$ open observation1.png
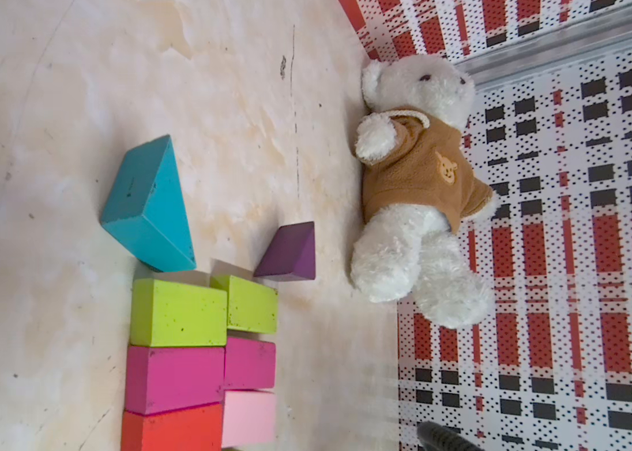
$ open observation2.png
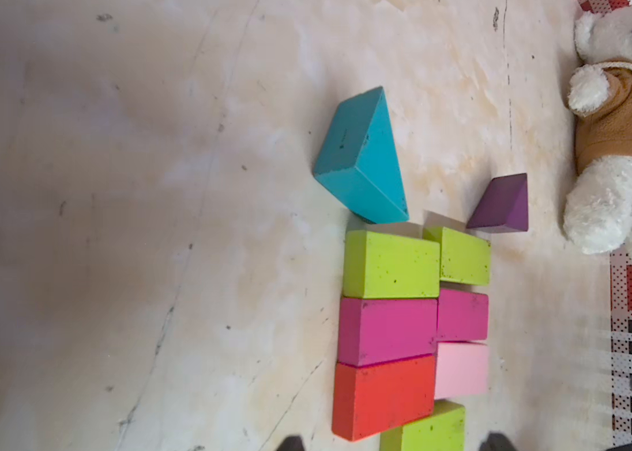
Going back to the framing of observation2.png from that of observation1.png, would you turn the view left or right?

left

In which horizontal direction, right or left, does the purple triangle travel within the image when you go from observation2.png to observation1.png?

left

